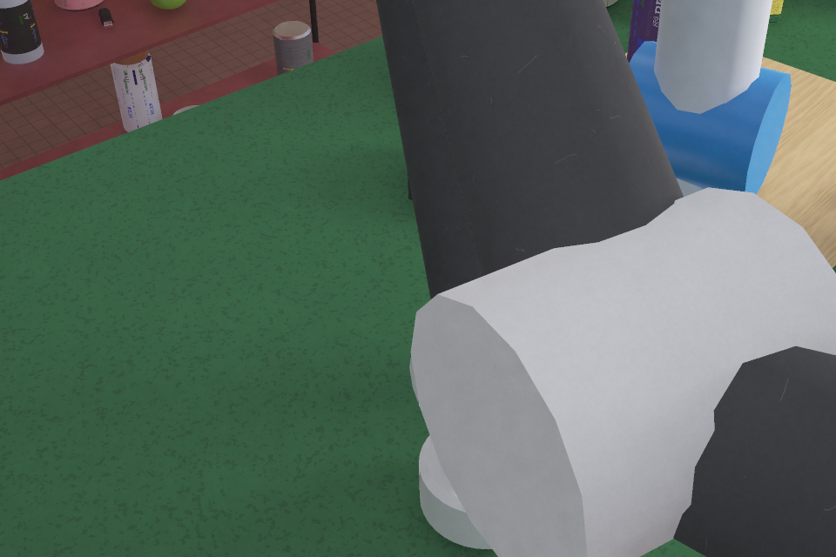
(1) Which has the larger distance to the camera, the spot at column 406, row 7 or the spot at column 420, row 460?
Solution: spot at column 420, row 460
(2) what's the real distance the spot at column 765, row 263 to the spot at column 515, row 256
Give it in cm. Roughly is fine.
Solution: 4
(3) Give an estimate of the distance between the spot at column 406, row 391 and the spot at column 473, row 543. Give it in cm. Roughly is fine.
Solution: 12
(4) Is the spot at column 473, row 543 nearer to the camera than the spot at column 515, row 256, or the other way round?
Solution: spot at column 515, row 256
(5) Find the distance between the spot at column 440, row 359 and the spot at column 420, row 460. Give it in cm. Roughly is fine.
Solution: 41
(6) What's the range from the camera to the spot at column 440, row 359, in cm? Roughly is fine.
Solution: 20
(7) Check whether the distance from the camera to the spot at column 406, row 391 is below 30 centimetres. True or false?
Solution: false
